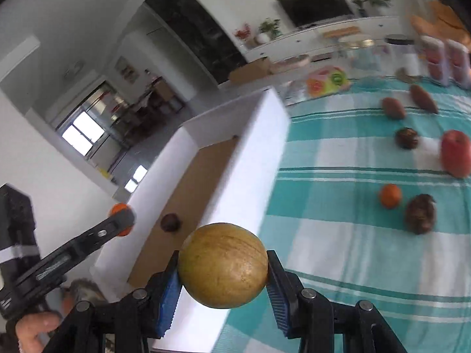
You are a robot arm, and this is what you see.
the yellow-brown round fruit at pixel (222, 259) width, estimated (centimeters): 4.5
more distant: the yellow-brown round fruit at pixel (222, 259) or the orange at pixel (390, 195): orange
